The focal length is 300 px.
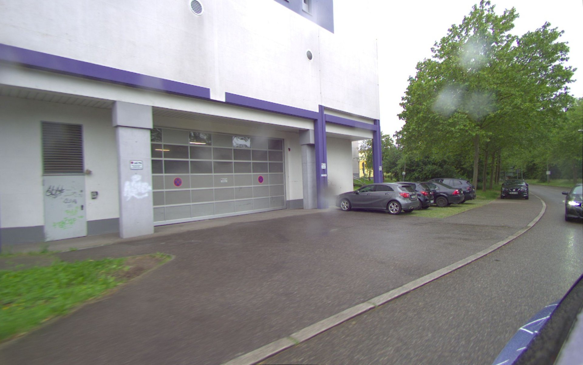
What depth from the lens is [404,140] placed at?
25106 mm

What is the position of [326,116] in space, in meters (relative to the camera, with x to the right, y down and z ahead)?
(2.25, -3.47, 17.52)

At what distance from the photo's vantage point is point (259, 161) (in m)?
17.1

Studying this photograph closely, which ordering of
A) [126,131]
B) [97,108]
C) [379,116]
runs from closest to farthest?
[126,131] → [97,108] → [379,116]

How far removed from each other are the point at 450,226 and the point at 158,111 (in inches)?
458

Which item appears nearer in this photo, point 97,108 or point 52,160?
point 52,160

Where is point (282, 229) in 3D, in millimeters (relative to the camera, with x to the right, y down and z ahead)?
(-161, 1640, 10128)

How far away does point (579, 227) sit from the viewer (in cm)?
1003

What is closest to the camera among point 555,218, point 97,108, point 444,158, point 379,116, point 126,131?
point 126,131

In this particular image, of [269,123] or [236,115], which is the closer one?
[236,115]

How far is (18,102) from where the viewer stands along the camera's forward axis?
9.60 m

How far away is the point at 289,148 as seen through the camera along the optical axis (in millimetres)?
18346

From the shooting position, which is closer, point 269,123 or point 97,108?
point 97,108

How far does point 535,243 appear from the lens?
7478 mm

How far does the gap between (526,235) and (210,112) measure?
1150 cm

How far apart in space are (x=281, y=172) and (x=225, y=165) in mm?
6504

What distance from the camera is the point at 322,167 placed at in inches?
674

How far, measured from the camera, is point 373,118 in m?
22.1

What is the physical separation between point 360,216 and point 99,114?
11.1 metres

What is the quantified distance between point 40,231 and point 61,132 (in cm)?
323

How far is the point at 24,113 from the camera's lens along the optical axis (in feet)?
31.8

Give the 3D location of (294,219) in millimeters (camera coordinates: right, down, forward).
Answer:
(311, 1638, 12731)

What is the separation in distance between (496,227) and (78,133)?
47.9ft
